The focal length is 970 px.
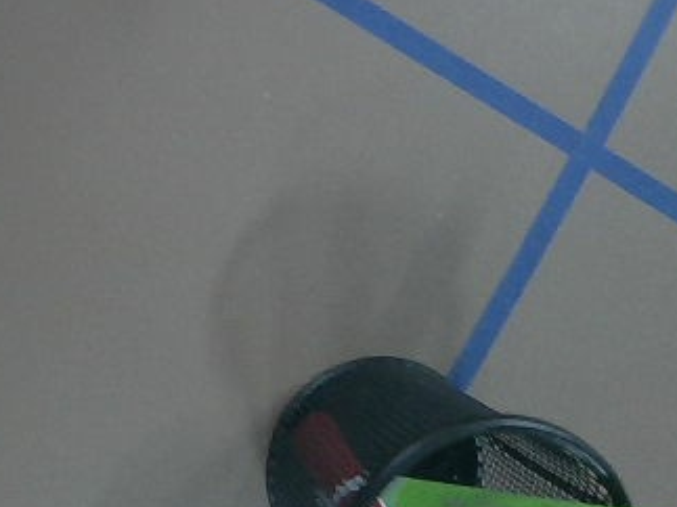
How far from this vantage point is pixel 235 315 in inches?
13.85

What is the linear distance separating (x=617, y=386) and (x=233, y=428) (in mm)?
151

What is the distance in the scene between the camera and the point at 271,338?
0.357 metres

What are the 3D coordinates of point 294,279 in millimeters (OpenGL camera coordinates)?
(-16, -9, -357)

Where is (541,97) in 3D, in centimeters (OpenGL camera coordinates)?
(7.6, 5.9, -37.7)

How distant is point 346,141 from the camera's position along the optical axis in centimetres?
35.7

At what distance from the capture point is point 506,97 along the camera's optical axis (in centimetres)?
37.3

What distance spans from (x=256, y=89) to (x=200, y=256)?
6.3 centimetres

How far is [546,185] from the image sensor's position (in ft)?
1.250

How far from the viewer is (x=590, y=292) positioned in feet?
1.283

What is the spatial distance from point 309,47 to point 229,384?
0.125 meters

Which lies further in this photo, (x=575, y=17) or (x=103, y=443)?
(x=575, y=17)

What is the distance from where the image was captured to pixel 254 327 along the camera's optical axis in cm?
35.4

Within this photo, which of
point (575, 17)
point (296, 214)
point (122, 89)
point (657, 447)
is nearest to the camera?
point (122, 89)

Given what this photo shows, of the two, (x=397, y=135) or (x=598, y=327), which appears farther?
(x=598, y=327)

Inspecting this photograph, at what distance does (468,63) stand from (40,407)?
19.9 cm

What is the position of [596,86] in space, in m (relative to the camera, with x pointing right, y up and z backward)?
(0.097, 0.064, -0.382)

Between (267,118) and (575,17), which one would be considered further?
(575,17)

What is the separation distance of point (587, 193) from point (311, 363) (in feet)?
0.408

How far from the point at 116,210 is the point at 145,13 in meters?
0.070

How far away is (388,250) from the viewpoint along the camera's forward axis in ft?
1.201

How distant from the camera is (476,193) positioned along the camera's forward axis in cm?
37.3

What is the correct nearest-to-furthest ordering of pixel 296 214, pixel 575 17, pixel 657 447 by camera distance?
pixel 296 214
pixel 575 17
pixel 657 447
